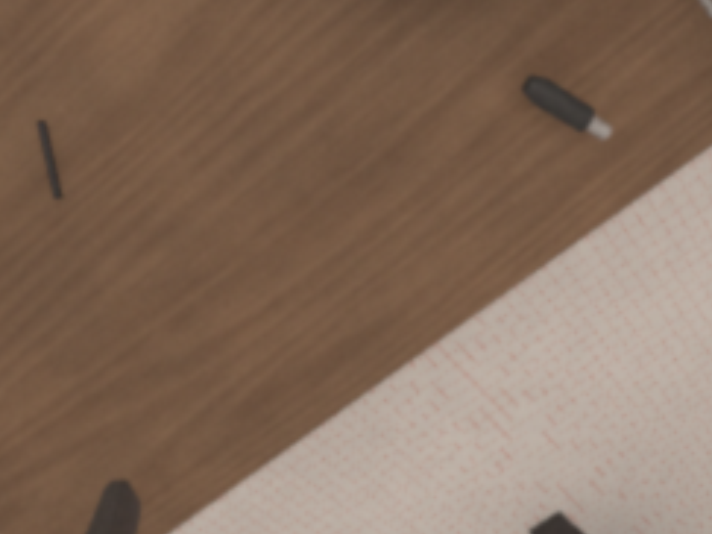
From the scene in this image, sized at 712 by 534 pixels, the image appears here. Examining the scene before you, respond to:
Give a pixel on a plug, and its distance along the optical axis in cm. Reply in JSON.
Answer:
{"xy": [564, 107], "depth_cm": 38.0}

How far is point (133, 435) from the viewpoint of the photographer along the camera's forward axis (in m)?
0.47

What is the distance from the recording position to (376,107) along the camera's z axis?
0.39 metres

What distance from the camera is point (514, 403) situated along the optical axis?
1367mm

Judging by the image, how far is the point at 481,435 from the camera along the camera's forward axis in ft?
4.58

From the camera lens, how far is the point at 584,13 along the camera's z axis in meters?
0.37

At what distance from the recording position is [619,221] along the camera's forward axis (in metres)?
1.21

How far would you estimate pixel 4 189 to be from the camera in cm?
39.1
